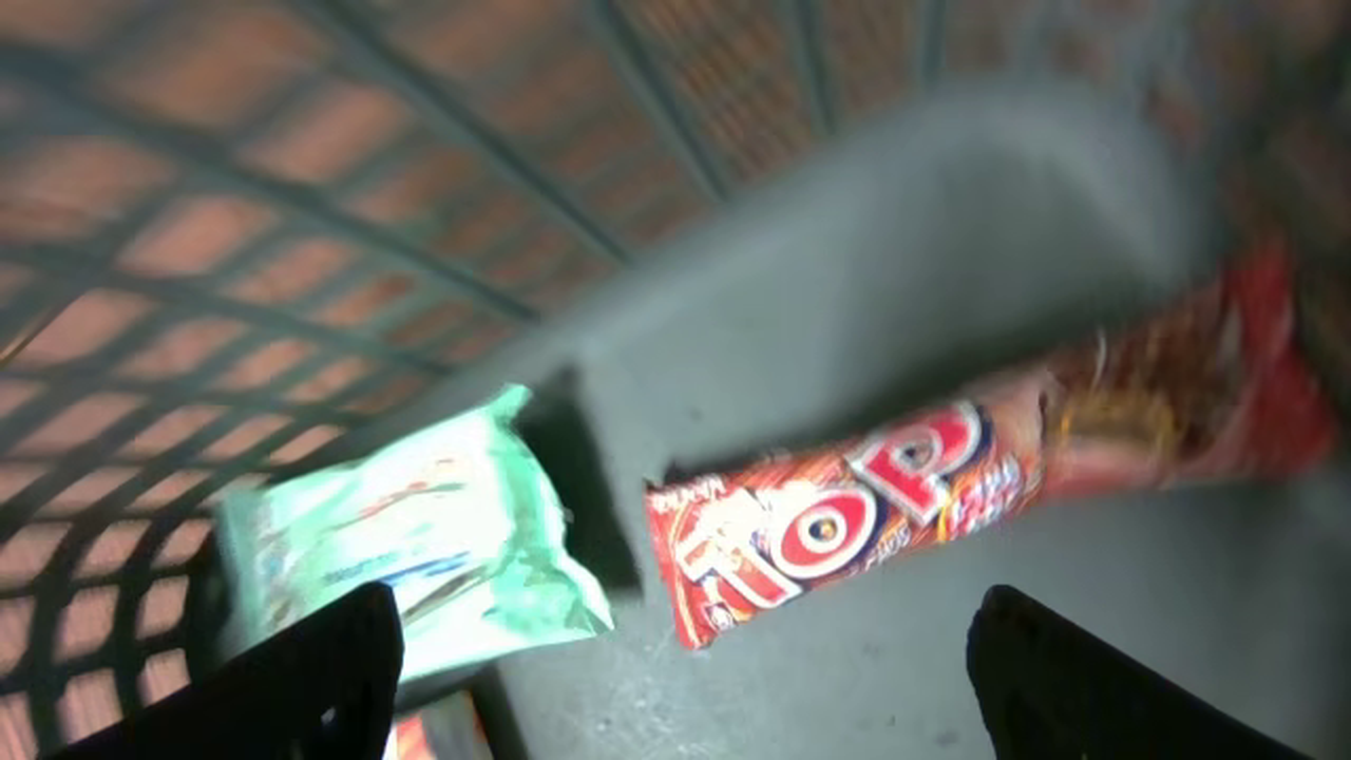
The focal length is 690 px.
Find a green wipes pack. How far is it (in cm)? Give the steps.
Location: (429, 518)
Opposite edges: (365, 458), (444, 670)
Size in pixels = sqrt((444 - 365)^2 + (670 - 458)^2) = 226 px
Physical size ≈ 7.1 cm
Depth = focal length * physical size / size in pixels = 690 * 7.1 / 226 = 21.7 cm
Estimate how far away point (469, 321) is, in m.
0.21
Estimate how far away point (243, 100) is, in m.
0.11
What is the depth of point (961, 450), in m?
0.18
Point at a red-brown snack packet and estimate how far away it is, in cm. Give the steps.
Location: (1155, 408)
Opposite edges: (654, 542), (1298, 353)
Size in pixels = sqrt((1298 - 654)^2 + (542 - 353)^2) = 671 px
Physical size ≈ 17.5 cm
Depth = focal length * physical size / size in pixels = 690 * 17.5 / 671 = 18.0 cm
